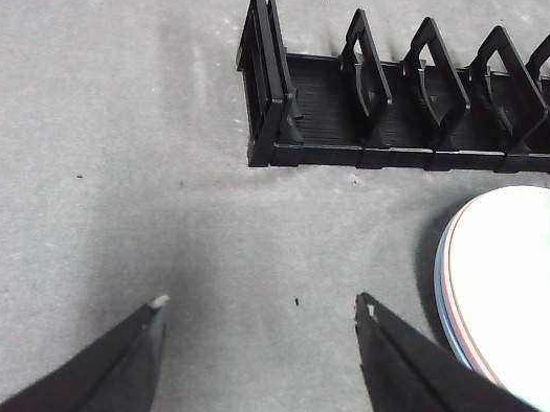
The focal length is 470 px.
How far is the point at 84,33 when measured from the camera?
1.349 feet

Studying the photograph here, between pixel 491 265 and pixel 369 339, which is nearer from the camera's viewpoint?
pixel 369 339

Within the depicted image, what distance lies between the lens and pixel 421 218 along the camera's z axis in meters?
0.40

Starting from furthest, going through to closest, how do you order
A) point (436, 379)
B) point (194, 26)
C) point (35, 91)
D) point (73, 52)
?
point (194, 26)
point (73, 52)
point (35, 91)
point (436, 379)

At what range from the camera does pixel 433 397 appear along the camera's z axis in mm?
78

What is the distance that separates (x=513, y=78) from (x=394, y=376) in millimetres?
404

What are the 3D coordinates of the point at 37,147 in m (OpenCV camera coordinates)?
(-0.175, -0.043, 0.346)

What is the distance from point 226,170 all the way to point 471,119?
24.7cm

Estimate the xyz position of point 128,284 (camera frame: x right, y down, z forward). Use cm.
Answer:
(-9.7, 5.2, 31.4)

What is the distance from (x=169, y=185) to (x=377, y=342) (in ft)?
0.92

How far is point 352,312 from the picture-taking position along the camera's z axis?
1.128ft

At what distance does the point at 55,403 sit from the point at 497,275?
1.244 ft

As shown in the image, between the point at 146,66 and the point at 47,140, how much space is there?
110mm

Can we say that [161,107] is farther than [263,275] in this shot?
Yes

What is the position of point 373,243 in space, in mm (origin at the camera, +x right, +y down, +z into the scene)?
(78, 29, 378)

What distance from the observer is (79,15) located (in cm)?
42.1

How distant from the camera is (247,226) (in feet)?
1.17

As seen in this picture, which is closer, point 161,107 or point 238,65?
point 161,107

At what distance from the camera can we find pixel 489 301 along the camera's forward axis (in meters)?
0.38

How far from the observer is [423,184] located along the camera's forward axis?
1.382 feet

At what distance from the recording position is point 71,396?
0.08m

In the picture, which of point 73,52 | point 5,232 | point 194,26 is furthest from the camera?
point 194,26

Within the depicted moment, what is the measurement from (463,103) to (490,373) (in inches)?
7.64
